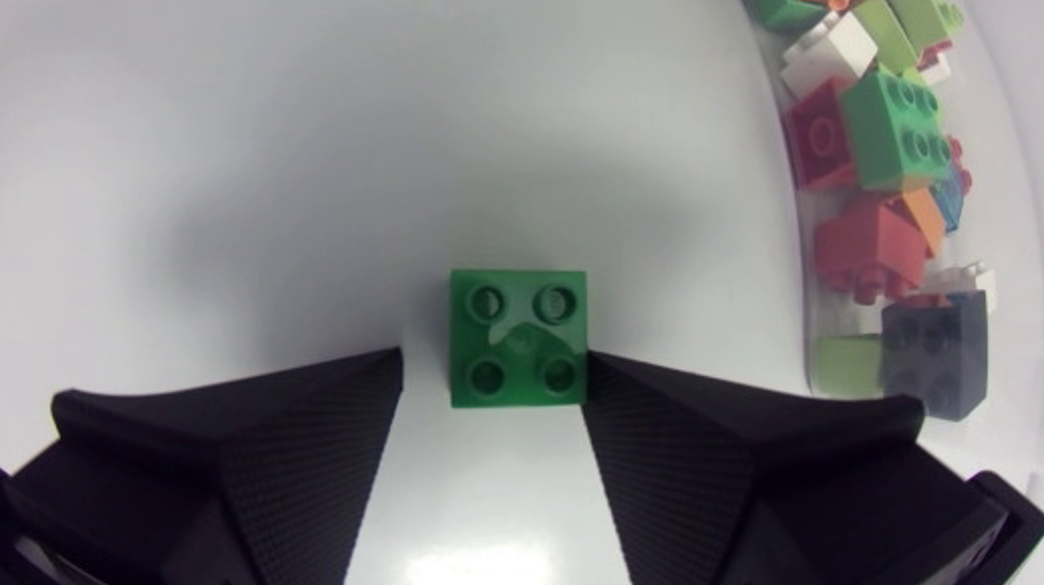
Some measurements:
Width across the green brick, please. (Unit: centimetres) The green brick: about 3cm.
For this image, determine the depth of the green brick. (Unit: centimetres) 10cm.
